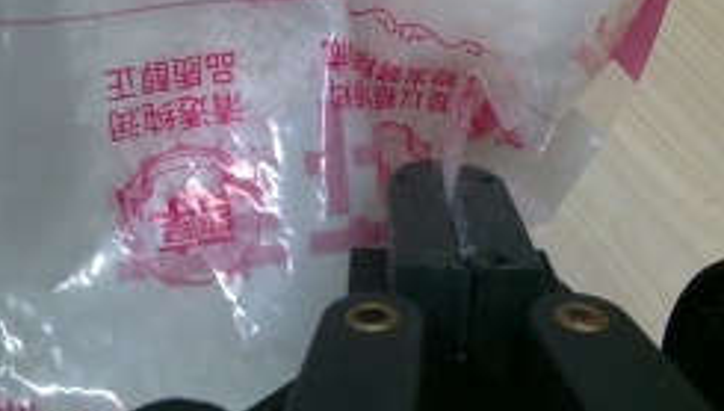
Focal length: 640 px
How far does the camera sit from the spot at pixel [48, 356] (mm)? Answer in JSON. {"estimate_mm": 123}
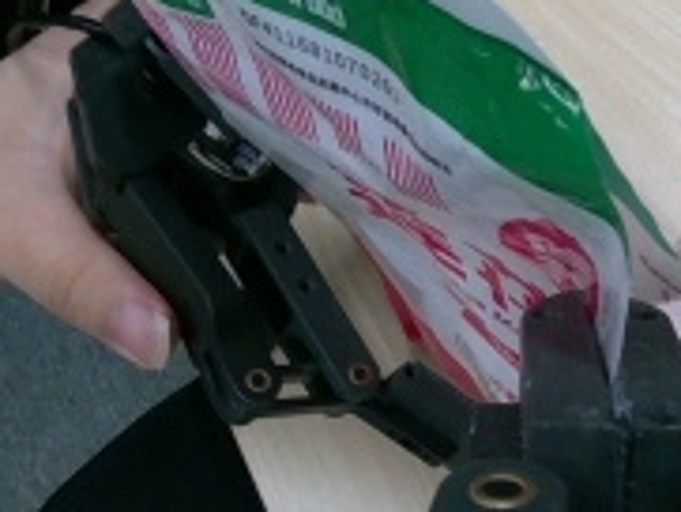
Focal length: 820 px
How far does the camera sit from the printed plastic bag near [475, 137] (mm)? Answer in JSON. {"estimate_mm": 93}
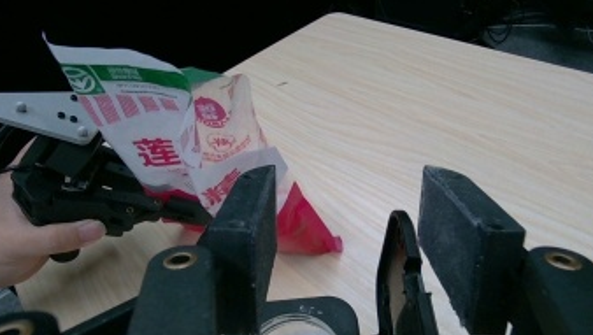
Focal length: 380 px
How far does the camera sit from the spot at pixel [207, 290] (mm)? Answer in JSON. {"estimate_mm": 60}
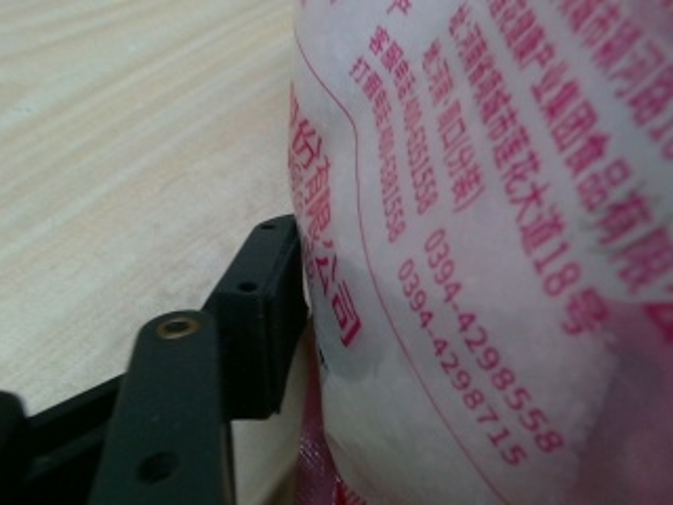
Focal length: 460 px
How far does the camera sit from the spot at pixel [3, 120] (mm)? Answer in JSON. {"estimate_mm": 140}
